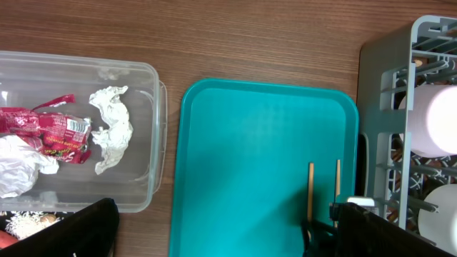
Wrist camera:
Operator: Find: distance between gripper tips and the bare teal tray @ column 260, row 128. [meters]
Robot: Distance is 0.312 m.
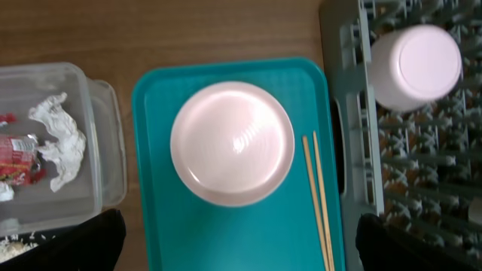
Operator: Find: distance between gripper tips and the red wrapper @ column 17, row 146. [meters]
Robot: Distance is 0.405 m.
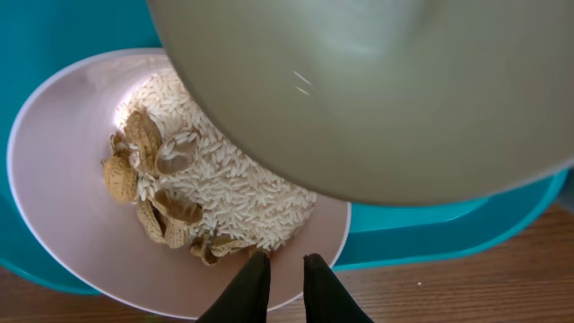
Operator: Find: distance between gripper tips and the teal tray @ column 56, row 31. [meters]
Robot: Distance is 0.132 m.
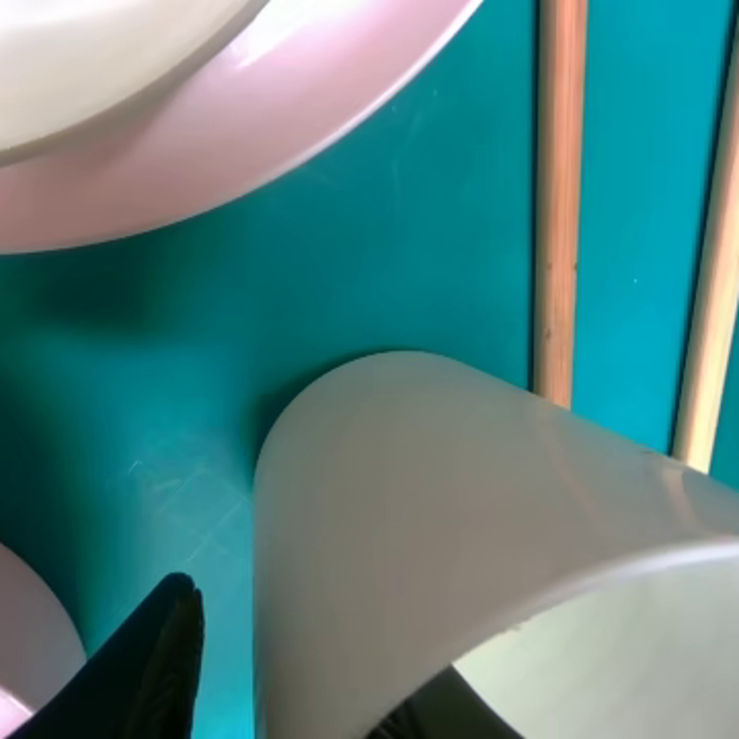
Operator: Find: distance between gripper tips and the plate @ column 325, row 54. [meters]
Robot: Distance is 0.081 m.
